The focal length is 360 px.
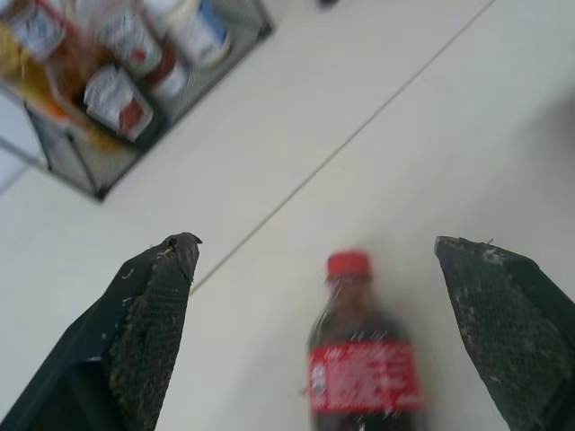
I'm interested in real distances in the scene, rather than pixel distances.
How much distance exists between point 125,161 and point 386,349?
386mm

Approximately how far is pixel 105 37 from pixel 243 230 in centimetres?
26.8

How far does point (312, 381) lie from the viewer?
0.604 feet

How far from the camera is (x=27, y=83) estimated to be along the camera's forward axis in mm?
376

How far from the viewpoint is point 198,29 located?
16.14 inches

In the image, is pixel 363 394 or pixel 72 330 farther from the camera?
pixel 363 394

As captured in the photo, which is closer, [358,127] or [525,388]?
[525,388]

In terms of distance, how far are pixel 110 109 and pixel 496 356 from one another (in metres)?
0.42

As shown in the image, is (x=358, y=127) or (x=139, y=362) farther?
(x=358, y=127)

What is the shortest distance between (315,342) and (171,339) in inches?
5.26

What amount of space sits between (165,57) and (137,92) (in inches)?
2.61

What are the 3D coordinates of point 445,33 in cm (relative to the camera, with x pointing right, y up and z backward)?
(14.5, 16.7, -31.6)

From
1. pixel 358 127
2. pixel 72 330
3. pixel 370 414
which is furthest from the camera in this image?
pixel 358 127

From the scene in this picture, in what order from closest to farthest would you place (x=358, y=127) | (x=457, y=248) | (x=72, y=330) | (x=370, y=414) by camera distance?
(x=72, y=330), (x=457, y=248), (x=370, y=414), (x=358, y=127)

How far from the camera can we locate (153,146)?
0.43 meters

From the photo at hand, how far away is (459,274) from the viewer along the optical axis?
0.289ft

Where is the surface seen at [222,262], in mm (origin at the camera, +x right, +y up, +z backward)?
(-55, -40, -311)

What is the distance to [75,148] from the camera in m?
0.46

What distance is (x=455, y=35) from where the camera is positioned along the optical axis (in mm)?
310

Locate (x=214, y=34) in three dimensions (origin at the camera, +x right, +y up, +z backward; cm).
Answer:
(-8.5, 21.9, -42.0)

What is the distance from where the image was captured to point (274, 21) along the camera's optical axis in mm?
440

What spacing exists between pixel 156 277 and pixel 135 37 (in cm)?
41.1

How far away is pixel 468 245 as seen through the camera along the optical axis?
0.287 feet
